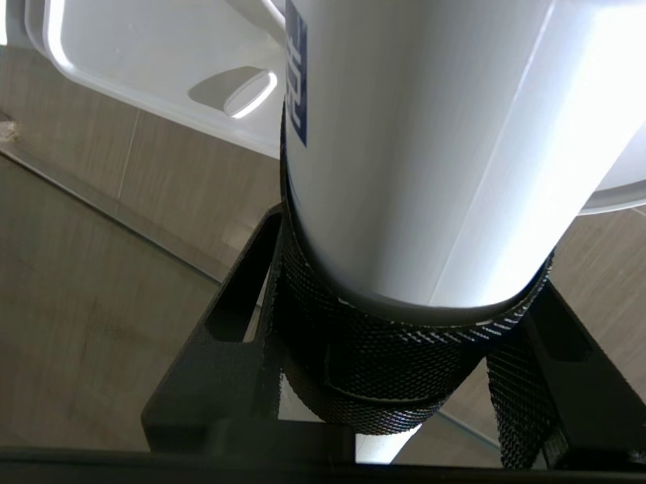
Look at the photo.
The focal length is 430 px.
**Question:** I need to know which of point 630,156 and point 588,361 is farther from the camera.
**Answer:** point 630,156

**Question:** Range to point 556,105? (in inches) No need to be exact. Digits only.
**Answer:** 2

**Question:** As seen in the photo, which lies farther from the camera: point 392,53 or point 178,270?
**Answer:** point 178,270

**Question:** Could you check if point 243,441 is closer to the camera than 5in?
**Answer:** yes

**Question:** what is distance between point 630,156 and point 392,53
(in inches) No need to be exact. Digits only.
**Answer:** 12

